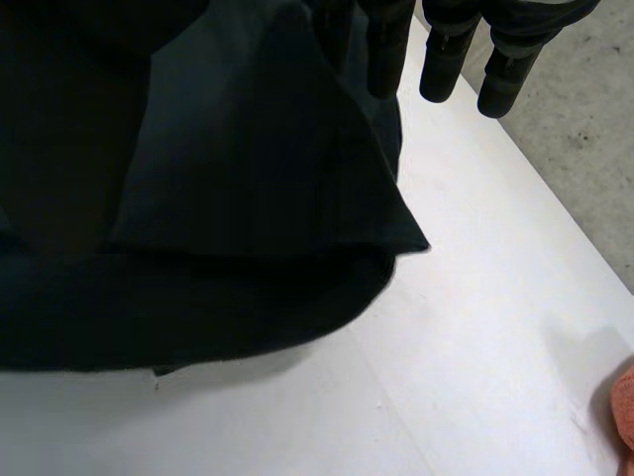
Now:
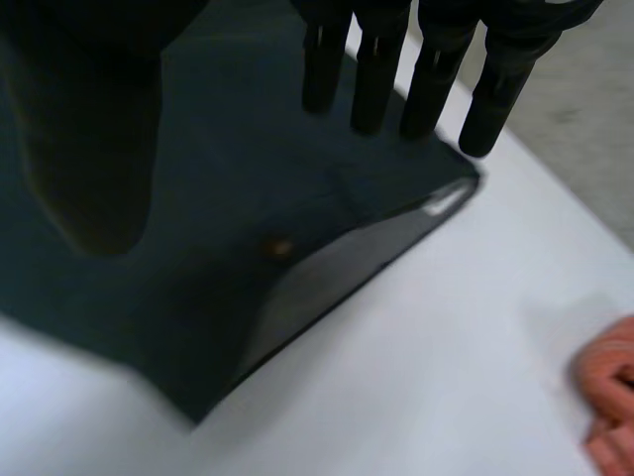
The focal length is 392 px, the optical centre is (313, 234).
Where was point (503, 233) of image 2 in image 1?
[523, 249]
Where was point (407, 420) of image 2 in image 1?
[443, 452]
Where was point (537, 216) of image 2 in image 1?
[550, 238]
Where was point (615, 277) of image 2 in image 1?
[619, 311]
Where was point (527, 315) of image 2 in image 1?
[550, 340]
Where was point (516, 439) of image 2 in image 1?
out of view
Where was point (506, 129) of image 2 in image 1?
[517, 148]
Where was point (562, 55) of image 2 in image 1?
[586, 78]
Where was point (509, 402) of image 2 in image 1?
[542, 437]
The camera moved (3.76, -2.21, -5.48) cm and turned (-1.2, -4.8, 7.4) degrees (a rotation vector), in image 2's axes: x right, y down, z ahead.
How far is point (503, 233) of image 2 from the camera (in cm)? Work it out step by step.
Match in image 1: (523, 249)
Lens distortion: small
Corrected for the turn = (523, 249) rotated by (1.2, 4.8, -7.4) degrees = (567, 211)
Disparity in x = 567 - 503 = 64 px
Pixels from centre = 567 - 313 = 254 px
Depth = (focal length * move right - pixels from centre * move ahead) / disparity = (392 * 3.76 - 254 * (-5.48)) / 64 = (1473.92 - (-1391.92)) / 64 = 2865.84 / 64 = 44.8 cm
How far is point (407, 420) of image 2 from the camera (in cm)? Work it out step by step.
Match in image 1: (443, 452)
Lens distortion: small
Corrected for the turn = (443, 452) rotated by (1.2, 4.8, -7.4) degrees = (506, 428)
Disparity in x = 506 - 407 = 99 px
Pixels from centre = 506 - 313 = 193 px
Depth = (focal length * move right - pixels from centre * move ahead) / disparity = (392 * 3.76 - 193 * (-5.48)) / 99 = (1473.92 - (-1057.64)) / 99 = 2531.56 / 99 = 25.6 cm
